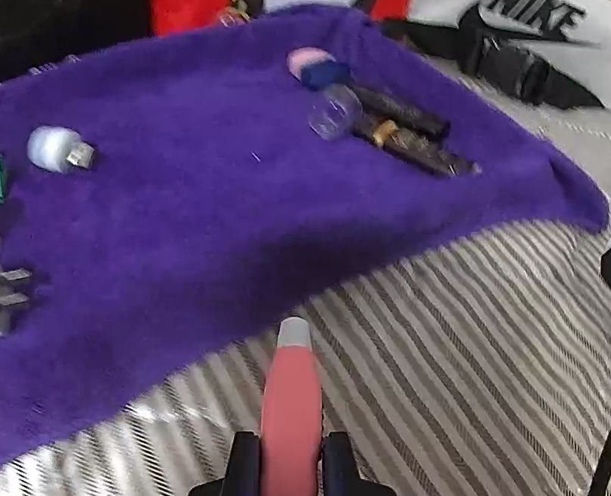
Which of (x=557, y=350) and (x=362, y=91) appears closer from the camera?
(x=557, y=350)

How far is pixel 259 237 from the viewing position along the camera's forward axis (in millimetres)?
155

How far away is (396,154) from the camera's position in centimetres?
25.5

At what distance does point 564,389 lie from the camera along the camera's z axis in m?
0.17

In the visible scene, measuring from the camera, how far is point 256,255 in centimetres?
15.2

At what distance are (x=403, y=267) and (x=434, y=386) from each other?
0.06 meters

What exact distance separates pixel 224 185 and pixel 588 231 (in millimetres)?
213

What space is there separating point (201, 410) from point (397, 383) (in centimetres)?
7.3

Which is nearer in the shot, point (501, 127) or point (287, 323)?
point (287, 323)

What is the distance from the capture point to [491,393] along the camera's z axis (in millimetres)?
165

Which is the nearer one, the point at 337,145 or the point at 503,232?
the point at 503,232

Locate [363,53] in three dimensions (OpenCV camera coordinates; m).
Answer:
(0.043, -0.145, 0.321)

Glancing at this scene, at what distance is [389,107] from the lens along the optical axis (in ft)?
0.91

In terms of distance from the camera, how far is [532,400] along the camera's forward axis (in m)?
0.16

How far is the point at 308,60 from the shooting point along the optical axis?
0.30 meters

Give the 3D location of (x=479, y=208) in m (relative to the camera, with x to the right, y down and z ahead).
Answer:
(0.081, -0.020, 0.205)

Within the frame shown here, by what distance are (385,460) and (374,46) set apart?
0.28 meters
